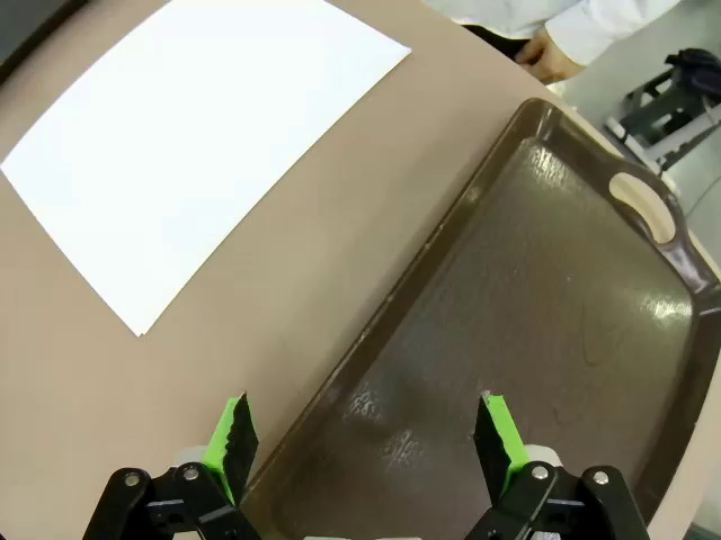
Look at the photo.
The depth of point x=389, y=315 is 0.234 m.
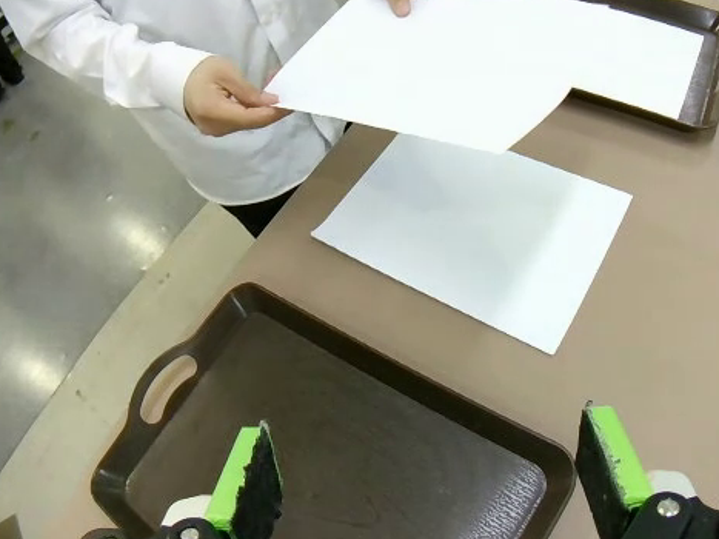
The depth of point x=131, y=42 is 0.520 m.
